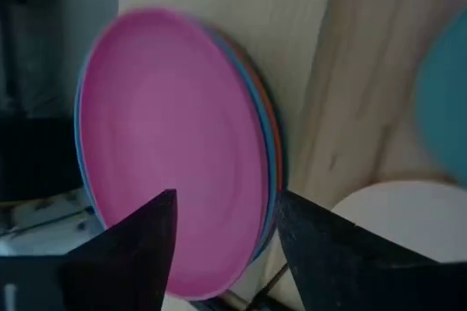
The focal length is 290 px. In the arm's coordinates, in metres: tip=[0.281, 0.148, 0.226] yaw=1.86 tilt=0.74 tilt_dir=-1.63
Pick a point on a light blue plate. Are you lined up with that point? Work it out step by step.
Light blue plate: pixel (452, 79)
Spot straight below the gripper: (368, 154)
Offset right in the picture ≈ 0.060 m
Offset up in the picture ≈ 0.068 m
Picture right, in the arm's axes = (cos(yaw), sin(yaw)) = (cos(1.86), sin(1.86)) = (-0.285, 0.958)
Picture up, in the arm's axes = (-sin(yaw), cos(yaw)) = (-0.958, -0.285)
Move = offset right · picture right + offset up · picture up = 0.060 · (-0.285, 0.958) + 0.068 · (-0.958, -0.285) = (-0.082, 0.038) m
Goal = tip + move = (0.281, 0.148) + (-0.082, 0.038) = (0.199, 0.186) m
Length of the move = √((-0.082)² + 0.038²) = 0.090 m
Lined up (within 0.02 m)? 0.090 ≥ 0.02, so no
